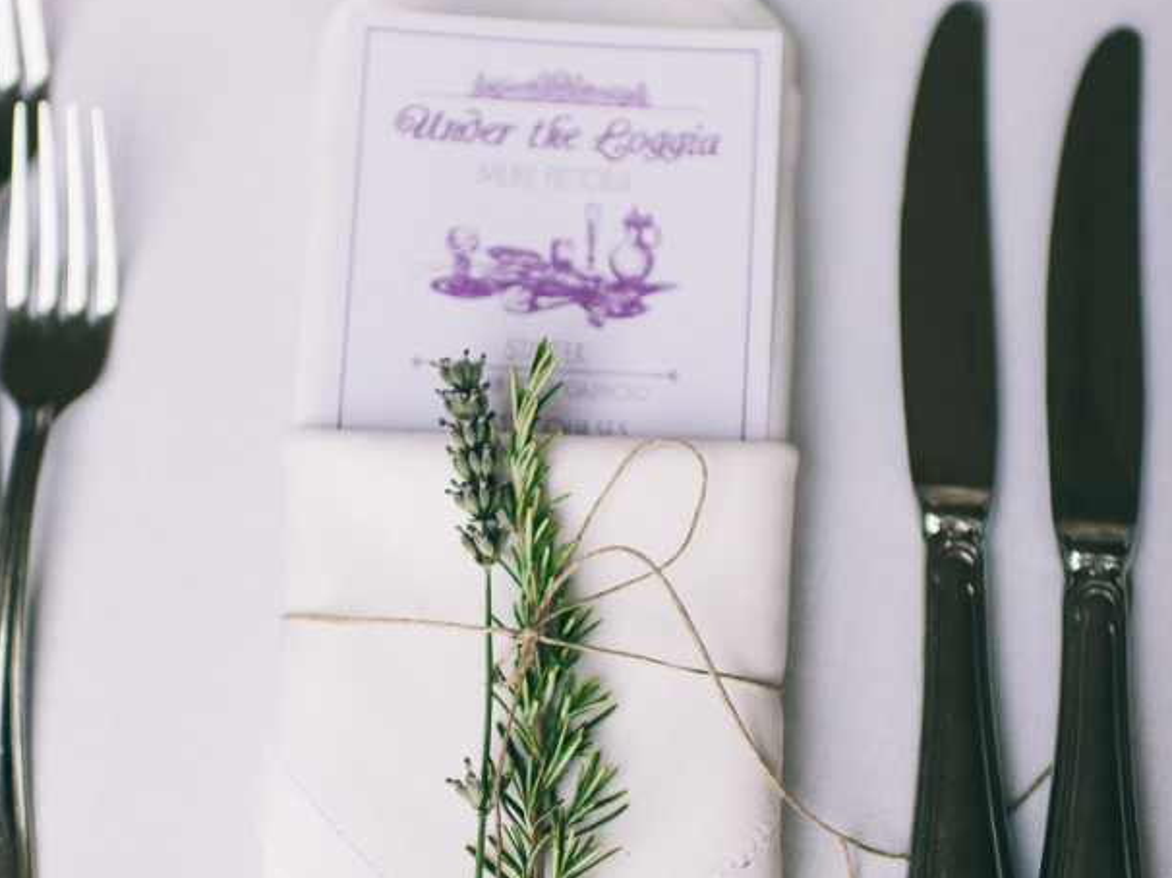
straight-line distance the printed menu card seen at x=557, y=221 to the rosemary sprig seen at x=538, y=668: 11 cm
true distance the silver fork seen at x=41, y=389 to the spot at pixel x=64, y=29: 10 cm
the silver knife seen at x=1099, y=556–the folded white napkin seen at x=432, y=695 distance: 16 cm
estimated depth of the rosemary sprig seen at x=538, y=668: 31 cm
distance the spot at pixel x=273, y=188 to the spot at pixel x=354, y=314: 5 cm
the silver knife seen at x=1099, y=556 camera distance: 34 cm
